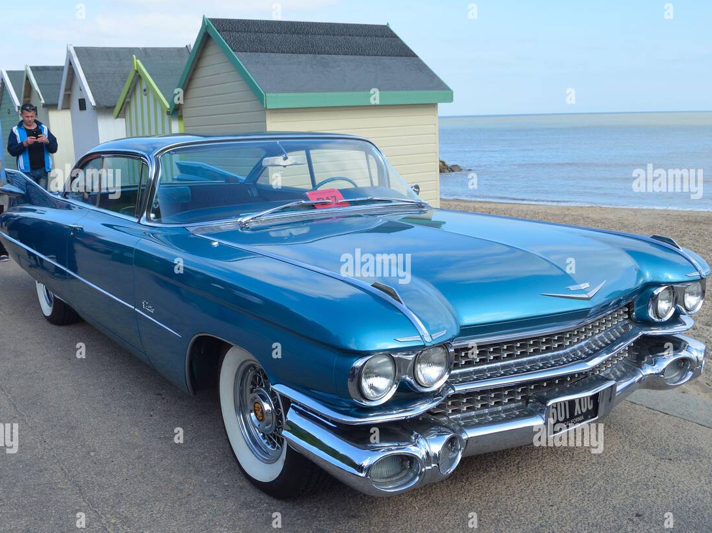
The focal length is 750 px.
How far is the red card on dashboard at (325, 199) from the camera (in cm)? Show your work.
Edges: (306, 194), (349, 205)
Physical size ≈ 24.7 cm
Size in pixels = √((349 − 306)² + (205 − 194)²) = 44 px
Distance from the camera = focal length × physical size ÷ size in pixels = 750 × 24.7 ÷ 44 = 421.0 cm
